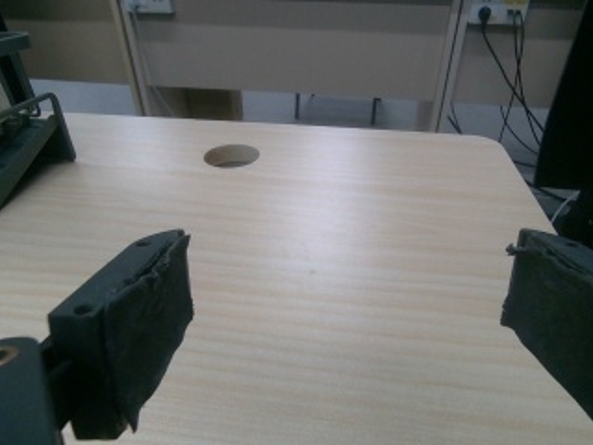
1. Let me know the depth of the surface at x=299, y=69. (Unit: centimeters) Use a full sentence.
The distance from the camera to the surface at x=299, y=69 is 150.6 centimeters.
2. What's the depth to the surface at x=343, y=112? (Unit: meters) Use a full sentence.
Measured from the camera, the surface at x=343, y=112 is 2.354 meters away.
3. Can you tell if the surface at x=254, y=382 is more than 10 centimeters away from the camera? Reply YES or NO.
YES
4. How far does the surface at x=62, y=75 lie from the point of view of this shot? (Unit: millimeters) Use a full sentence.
The distance from the camera to the surface at x=62, y=75 is 1688 millimeters.
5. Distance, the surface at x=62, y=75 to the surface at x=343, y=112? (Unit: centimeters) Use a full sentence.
The 3D distance between the surface at x=62, y=75 and the surface at x=343, y=112 comes to 141.2 centimeters.
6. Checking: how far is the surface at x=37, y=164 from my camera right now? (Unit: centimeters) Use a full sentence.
The z-distance from the camera to the surface at x=37, y=164 is 35.6 centimeters.
